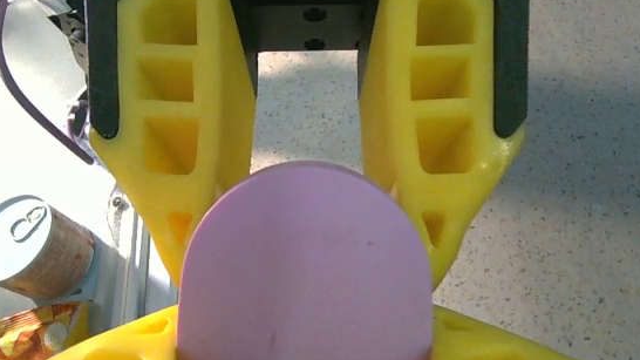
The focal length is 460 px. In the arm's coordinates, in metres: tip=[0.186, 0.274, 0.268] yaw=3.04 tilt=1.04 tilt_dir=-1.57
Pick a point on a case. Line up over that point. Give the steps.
Case: pixel (305, 308)
Spot straight below the gripper: (303, 331)
Gap right in the image ≈ 0.005 m
Gap up in the image ≈ -0.003 m
Image right, in the arm's axes = (cos(yaw), sin(yaw)) = (cos(3.04), sin(3.04)) = (-0.995, 0.101)
Image up, in the arm's axes = (-sin(yaw), cos(yaw)) = (-0.101, -0.995)
Move = gap right * image right + gap up * image up = 0.005 * (-0.995, 0.101) + (-0.003) * (-0.101, -0.995) = (-0.005, 0.003) m
Target = tip + move = (0.186, 0.274) + (-0.005, 0.003) = (0.181, 0.277) m
Distance to move = sqrt((-0.005)^2 + 0.003^2) = 0.006 m
Lined up before the move (within 0.02 m)? 0.006 < 0.02, so yes
